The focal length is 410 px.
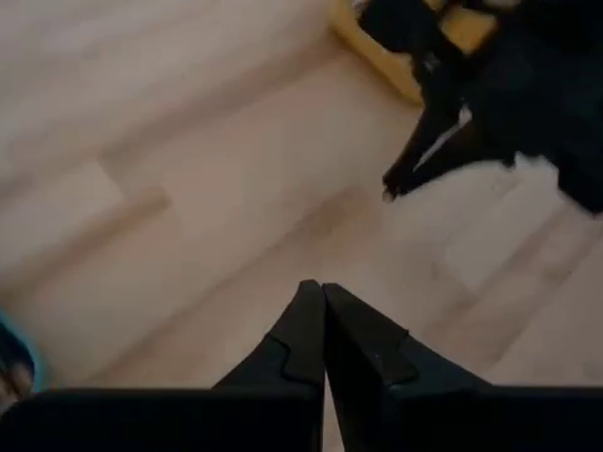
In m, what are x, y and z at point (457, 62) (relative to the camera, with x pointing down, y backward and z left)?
(-0.096, -0.241, -0.091)

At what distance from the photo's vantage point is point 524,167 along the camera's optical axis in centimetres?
41.2

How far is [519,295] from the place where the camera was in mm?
361

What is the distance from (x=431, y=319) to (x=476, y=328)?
0.042m

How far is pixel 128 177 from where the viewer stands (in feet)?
0.983

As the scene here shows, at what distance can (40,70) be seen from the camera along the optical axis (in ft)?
1.008

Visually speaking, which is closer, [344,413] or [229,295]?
[344,413]

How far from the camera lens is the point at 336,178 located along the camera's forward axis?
34.9 cm

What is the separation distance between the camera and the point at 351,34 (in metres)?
0.395

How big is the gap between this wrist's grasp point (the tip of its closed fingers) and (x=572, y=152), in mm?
178

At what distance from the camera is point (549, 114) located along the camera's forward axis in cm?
20.8

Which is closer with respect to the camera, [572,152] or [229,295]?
[572,152]

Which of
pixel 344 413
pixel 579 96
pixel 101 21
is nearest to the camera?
pixel 344 413

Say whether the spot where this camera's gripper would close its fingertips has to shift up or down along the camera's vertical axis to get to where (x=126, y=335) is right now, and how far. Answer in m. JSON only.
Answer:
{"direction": "down", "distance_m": 0.053}

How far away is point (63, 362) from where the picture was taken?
9.83 inches

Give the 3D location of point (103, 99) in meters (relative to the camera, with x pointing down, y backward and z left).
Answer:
(-0.100, -0.314, 0.156)

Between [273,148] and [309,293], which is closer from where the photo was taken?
[309,293]

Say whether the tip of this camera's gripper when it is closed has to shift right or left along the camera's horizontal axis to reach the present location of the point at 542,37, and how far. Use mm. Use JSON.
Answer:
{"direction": "right", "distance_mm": 117}

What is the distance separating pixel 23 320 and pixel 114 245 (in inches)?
2.87

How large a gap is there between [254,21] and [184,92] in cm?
10.6

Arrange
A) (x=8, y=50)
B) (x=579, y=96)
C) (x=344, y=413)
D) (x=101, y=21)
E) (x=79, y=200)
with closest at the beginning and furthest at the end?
1. (x=344, y=413)
2. (x=579, y=96)
3. (x=79, y=200)
4. (x=8, y=50)
5. (x=101, y=21)

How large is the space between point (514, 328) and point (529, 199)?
0.428 ft

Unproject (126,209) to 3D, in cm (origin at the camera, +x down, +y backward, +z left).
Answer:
(-1.2, -29.2, 12.8)

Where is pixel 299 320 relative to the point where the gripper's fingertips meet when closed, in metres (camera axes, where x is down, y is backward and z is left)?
(-0.001, 0.029, 0.006)

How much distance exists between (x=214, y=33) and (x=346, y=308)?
1.138ft

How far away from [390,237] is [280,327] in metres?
0.278

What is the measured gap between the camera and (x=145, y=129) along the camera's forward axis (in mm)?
316
